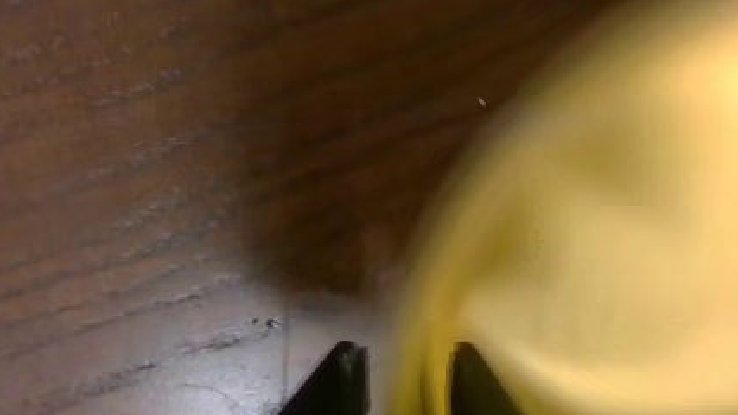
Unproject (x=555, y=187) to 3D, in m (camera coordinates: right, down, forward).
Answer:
(0.034, -0.004, 0.100)

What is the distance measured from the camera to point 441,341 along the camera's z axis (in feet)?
0.351

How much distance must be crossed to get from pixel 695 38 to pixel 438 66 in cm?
4.6

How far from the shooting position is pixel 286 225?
0.360 feet

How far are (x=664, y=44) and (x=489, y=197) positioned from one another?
0.041m

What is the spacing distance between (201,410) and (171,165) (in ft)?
0.166

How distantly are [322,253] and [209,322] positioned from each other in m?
0.027

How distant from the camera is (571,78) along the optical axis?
9.7 cm

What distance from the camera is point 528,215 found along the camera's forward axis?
10.2 centimetres

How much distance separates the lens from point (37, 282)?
0.371 ft

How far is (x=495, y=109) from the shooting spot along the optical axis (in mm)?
101

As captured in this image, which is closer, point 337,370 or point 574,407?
point 337,370

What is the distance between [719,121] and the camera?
0.097 meters

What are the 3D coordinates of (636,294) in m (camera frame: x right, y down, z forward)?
(0.051, 0.017, 0.104)

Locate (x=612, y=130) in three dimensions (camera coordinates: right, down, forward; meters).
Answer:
(0.044, -0.014, 0.098)

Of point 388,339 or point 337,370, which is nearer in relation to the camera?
point 337,370

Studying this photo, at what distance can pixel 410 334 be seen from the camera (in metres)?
0.108

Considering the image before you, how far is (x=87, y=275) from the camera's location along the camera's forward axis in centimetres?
11.3

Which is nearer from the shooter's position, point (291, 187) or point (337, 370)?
point (337, 370)

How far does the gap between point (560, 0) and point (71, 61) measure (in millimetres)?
90

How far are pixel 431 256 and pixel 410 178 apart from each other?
0.60 inches
